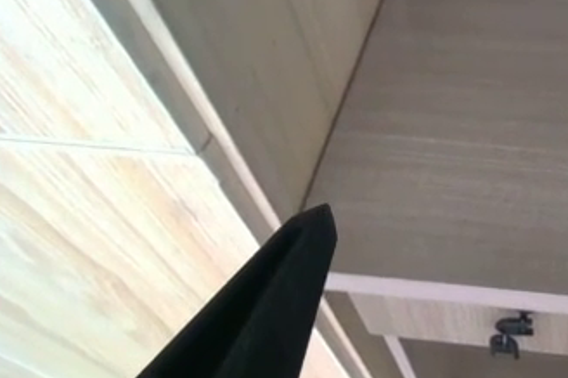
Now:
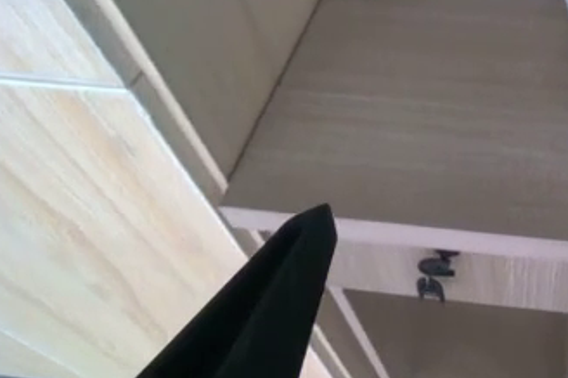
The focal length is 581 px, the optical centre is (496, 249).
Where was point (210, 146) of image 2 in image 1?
[275, 204]
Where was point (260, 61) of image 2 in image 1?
[319, 103]
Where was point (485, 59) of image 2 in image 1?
[555, 95]
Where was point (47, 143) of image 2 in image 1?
[101, 205]
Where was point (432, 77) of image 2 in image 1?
[499, 116]
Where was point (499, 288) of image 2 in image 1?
out of view
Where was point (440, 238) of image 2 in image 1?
[519, 299]
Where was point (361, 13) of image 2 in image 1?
[416, 43]
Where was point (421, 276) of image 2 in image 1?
[497, 334]
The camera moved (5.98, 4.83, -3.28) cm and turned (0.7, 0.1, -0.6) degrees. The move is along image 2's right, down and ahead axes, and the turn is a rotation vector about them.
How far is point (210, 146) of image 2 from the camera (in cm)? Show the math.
Match in image 1: (275, 204)
Lens distortion: small
With the camera's turn undone = (275, 204) rotated by (-0.7, -0.1, 0.6) degrees = (274, 209)
Disparity in x = 274 - 210 = 64 px
Pixels from centre = 274 - 496 = -222 px
Depth = (focal length * move right - pixels from centre * move ahead) / disparity = (581 * 5.98 - (-222) * (-3.28)) / 64 = (3474.38 - 728.16) / 64 = 2746.22 / 64 = 42.9 cm
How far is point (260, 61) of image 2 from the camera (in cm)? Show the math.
Match in image 1: (319, 103)
Lens distortion: small
With the camera's turn undone = (319, 103) rotated by (-0.7, -0.1, 0.6) degrees = (320, 109)
Disparity in x = 320 - 260 = 60 px
Pixels from centre = 320 - 496 = -176 px
Depth = (focal length * move right - pixels from centre * move ahead) / disparity = (581 * 5.98 - (-176) * (-3.28)) / 60 = (3474.38 - 577.28) / 60 = 2897.1 / 60 = 48.3 cm
